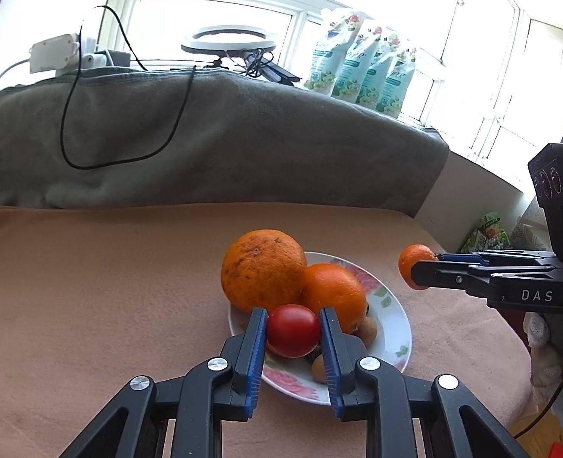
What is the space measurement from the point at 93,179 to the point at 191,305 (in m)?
0.220

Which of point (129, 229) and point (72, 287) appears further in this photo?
point (129, 229)

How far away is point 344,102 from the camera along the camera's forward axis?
0.350 meters

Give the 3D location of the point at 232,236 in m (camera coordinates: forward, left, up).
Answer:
(0.333, 0.064, -0.009)

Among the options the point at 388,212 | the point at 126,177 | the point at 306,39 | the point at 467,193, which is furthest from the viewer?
the point at 306,39

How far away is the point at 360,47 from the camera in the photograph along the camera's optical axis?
45.6 cm

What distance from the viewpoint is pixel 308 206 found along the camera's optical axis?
43.1 centimetres

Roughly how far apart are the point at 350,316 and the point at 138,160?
276 mm

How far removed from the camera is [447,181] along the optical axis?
0.516m

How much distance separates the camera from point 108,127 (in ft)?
0.806

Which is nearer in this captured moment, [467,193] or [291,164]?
[291,164]

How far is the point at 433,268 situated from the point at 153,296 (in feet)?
0.820

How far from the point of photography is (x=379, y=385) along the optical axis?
0.207 feet

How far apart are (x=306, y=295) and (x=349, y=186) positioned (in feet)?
0.887

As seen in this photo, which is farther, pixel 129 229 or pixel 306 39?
pixel 306 39

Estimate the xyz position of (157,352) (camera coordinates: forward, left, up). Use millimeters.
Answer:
(187, 108, -103)

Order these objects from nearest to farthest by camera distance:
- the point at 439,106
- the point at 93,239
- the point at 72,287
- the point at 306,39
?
the point at 72,287 → the point at 93,239 → the point at 306,39 → the point at 439,106

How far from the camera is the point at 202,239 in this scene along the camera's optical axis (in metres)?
0.316

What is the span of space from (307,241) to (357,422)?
9.60 inches

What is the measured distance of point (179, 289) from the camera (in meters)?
0.248

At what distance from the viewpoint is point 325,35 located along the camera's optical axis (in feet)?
1.474

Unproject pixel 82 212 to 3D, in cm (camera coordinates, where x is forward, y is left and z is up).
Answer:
(29.2, 28.6, 2.9)

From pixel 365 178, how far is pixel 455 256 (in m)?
0.273
